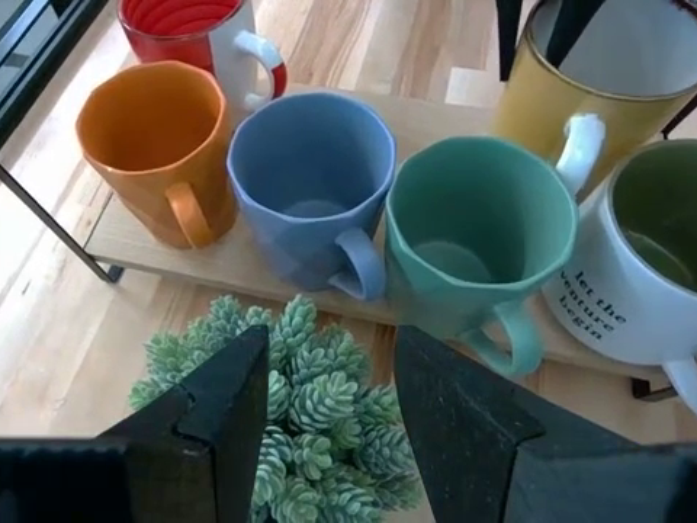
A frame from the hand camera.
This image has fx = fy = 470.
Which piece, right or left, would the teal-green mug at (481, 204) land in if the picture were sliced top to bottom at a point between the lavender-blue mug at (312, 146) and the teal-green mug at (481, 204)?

Right.

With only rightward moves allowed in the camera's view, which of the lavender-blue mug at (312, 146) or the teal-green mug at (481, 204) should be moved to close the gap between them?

The lavender-blue mug.

